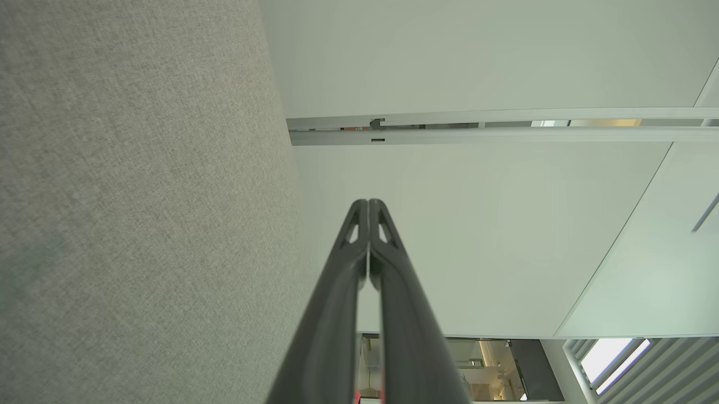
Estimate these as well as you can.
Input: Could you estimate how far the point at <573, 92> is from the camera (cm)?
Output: 61.1 centimeters
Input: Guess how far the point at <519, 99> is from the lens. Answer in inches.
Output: 24.7 inches
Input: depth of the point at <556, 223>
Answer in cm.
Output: 79.7 centimeters
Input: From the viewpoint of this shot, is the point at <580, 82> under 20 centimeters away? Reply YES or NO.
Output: NO
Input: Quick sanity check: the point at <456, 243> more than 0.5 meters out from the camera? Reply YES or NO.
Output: YES
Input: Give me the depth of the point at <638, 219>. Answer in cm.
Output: 75.9 centimeters
